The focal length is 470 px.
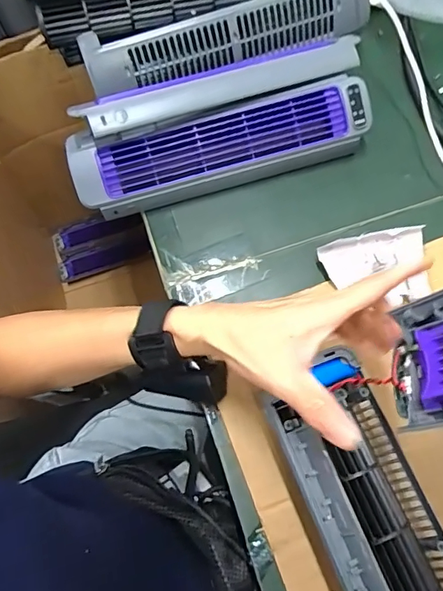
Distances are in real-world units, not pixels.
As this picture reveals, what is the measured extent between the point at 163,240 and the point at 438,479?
325 mm

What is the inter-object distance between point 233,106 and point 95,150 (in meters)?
0.138

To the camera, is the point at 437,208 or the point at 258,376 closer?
the point at 258,376

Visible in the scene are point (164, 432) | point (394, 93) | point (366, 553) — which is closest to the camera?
point (366, 553)

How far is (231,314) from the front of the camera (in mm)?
326

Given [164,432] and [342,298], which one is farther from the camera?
[164,432]

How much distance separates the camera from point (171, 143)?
0.452 m

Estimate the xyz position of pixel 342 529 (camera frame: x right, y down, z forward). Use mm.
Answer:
(81, 158, 314)

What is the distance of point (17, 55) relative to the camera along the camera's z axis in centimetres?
78.1

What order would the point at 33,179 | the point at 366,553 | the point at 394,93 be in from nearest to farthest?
the point at 366,553 < the point at 394,93 < the point at 33,179

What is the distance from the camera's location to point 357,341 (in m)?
0.389

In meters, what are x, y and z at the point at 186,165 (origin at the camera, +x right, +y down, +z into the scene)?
(-0.035, -0.128, 0.460)

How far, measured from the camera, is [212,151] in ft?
1.511

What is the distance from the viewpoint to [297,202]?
47.9 cm

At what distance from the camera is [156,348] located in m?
0.333

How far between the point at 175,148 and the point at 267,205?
0.109 metres

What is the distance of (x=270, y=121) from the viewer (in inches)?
18.04

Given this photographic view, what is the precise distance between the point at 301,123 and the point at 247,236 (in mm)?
123

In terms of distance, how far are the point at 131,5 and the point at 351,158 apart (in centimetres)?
27.7

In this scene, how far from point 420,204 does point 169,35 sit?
29.8 cm

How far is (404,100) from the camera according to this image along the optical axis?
0.490 m

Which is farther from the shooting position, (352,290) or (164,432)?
(164,432)

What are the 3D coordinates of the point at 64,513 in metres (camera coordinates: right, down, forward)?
(-0.100, 0.139, 0.298)
